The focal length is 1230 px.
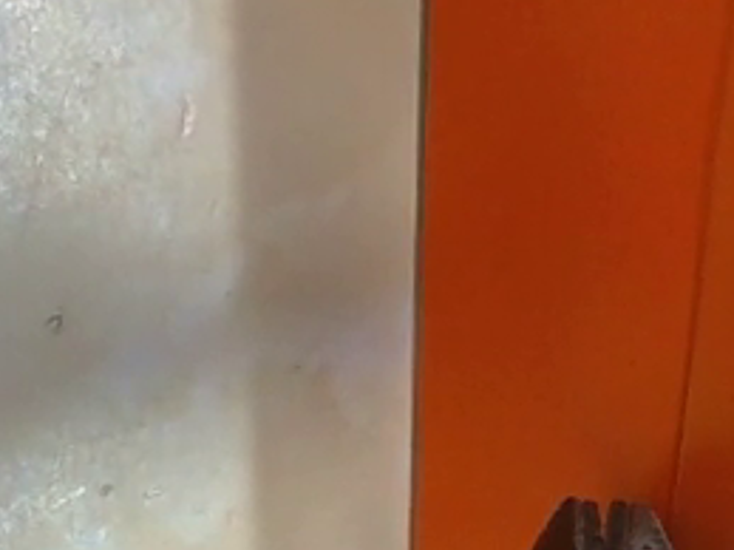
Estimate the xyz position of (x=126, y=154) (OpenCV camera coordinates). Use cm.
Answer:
(-2.6, -1.3, 14.3)

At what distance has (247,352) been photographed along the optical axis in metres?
0.161

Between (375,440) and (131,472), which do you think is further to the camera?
(375,440)

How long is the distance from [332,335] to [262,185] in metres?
0.025

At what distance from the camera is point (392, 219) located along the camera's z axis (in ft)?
0.556

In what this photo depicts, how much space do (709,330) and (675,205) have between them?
14 mm

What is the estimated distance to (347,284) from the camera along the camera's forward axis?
0.167 meters

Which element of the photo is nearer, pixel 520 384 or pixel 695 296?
pixel 695 296

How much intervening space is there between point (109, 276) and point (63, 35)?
0.027 m

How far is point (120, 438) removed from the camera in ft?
0.504

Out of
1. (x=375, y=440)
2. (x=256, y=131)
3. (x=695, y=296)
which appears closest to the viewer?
(x=695, y=296)

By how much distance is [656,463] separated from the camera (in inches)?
5.57

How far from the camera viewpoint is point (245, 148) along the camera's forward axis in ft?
0.499

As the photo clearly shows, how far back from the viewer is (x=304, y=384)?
168 mm

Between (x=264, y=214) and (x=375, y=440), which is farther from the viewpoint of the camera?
(x=375, y=440)

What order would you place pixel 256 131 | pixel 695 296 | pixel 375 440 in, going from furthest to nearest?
1. pixel 375 440
2. pixel 256 131
3. pixel 695 296

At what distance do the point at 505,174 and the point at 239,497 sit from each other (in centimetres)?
5.6

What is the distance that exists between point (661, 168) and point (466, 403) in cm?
5.1

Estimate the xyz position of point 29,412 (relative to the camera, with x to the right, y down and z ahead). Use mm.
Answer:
(-37, 16, 145)

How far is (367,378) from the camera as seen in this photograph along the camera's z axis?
0.573 ft

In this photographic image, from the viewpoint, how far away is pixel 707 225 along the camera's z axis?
129 millimetres

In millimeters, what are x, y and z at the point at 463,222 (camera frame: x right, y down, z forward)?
(13, -7, 163)

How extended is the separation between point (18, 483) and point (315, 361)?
0.133 feet
